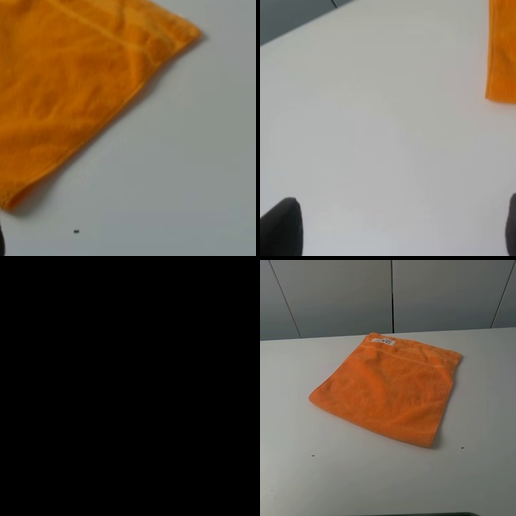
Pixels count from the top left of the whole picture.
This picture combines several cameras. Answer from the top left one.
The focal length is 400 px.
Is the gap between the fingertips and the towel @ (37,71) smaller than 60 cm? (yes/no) Yes.
